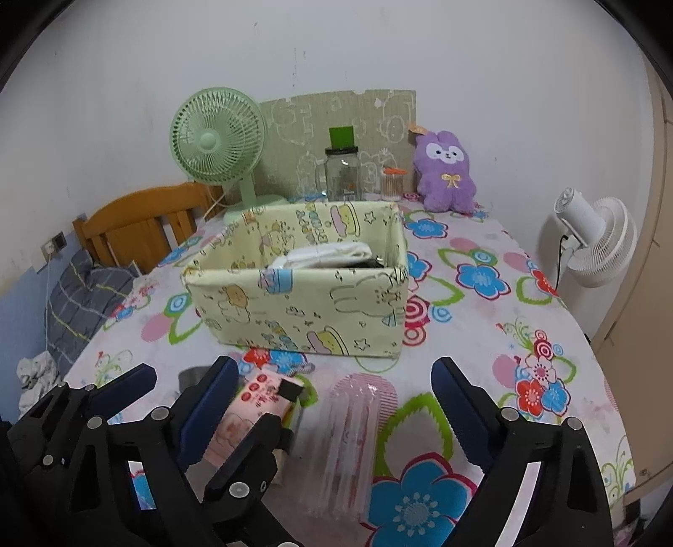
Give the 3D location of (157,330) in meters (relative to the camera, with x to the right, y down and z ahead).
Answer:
(-0.242, 0.057, 0.291)

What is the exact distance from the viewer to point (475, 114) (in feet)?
1.583

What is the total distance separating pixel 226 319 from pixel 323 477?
0.158 metres

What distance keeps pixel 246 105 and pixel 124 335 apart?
1.468 ft

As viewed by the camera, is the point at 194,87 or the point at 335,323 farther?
the point at 194,87

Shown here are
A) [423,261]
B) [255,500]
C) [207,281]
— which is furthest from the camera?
[423,261]

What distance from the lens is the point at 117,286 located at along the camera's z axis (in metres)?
0.721

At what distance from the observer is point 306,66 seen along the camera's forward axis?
18.42 inches

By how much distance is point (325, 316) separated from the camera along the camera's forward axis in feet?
0.675

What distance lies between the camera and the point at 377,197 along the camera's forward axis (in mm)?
618

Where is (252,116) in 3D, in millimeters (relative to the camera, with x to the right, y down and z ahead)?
(-155, -325, 394)

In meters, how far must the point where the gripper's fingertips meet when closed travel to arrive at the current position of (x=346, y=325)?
0.080

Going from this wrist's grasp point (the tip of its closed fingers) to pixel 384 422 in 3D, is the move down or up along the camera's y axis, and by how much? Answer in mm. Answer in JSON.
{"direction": "down", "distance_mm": 69}

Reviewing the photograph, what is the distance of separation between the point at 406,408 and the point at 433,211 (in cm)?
45.1

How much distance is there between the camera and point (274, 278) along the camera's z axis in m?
0.189

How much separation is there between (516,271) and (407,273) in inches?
10.44

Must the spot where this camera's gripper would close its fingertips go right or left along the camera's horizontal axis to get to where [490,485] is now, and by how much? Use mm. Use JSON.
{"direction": "right", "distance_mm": 36}

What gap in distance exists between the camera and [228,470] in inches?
2.81

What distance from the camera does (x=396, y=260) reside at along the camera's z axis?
195 millimetres

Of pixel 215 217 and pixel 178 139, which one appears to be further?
pixel 215 217

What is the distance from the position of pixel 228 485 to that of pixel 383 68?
2.415 ft

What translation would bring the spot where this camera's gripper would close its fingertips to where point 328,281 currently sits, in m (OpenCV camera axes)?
(-0.006, -0.041, 0.054)

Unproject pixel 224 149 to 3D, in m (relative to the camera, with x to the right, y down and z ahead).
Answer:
(-0.213, -0.269, 0.416)

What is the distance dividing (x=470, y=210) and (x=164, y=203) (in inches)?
35.30

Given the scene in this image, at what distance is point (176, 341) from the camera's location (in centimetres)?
27.4

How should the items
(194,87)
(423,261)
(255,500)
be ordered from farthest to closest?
(194,87) > (423,261) > (255,500)

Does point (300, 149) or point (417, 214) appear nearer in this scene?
point (417, 214)
